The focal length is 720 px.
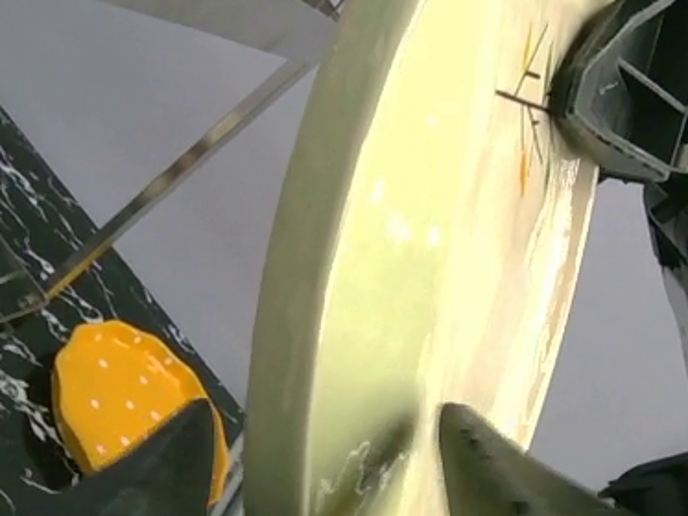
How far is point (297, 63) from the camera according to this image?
1.515 feet

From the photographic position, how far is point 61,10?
2.542 feet

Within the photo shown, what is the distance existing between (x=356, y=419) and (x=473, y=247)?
0.06 m

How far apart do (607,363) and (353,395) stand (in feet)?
2.34

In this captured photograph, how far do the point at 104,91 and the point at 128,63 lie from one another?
41 mm

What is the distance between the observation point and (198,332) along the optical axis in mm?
825

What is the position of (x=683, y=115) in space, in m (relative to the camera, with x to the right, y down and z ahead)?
(0.115, -0.048, 0.248)

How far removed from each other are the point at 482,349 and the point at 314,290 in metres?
0.11

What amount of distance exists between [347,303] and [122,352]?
2.004ft

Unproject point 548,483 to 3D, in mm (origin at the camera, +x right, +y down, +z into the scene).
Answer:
(29, 31, 97)

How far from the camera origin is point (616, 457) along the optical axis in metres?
0.79

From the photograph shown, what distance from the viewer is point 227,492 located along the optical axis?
2.290 feet

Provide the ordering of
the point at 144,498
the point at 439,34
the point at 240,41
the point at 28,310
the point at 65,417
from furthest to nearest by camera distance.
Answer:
the point at 28,310, the point at 65,417, the point at 240,41, the point at 439,34, the point at 144,498

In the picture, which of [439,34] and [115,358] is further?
[115,358]

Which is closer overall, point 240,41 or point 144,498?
point 144,498

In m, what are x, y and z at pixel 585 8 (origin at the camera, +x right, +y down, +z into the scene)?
(0.067, -0.069, 0.206)

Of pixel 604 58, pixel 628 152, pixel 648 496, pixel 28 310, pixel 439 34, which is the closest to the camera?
pixel 439 34

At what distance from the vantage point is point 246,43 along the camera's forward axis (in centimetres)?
33.4

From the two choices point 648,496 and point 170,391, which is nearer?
point 648,496

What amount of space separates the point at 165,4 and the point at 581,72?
0.14m

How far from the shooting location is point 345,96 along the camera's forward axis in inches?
3.65

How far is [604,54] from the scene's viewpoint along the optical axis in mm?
203

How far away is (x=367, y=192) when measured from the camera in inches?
3.91
